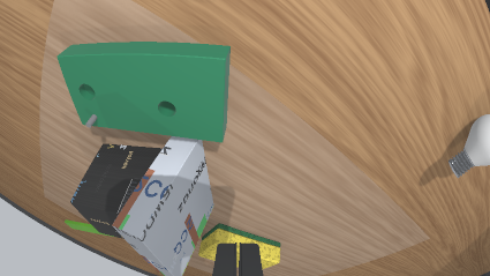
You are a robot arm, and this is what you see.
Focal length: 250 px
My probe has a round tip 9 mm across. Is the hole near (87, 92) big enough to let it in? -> yes
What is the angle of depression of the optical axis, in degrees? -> roughly 46°
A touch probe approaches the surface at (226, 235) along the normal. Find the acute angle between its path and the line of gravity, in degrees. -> roughly 88°
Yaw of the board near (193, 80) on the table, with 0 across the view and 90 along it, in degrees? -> roughly 5°
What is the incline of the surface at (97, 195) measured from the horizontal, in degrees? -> roughly 90°
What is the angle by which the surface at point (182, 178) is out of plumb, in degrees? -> roughly 11°
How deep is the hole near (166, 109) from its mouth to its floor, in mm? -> roughly 12 mm
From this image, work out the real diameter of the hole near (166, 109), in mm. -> roughly 11 mm
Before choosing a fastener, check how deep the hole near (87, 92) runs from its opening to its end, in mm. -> roughly 6 mm
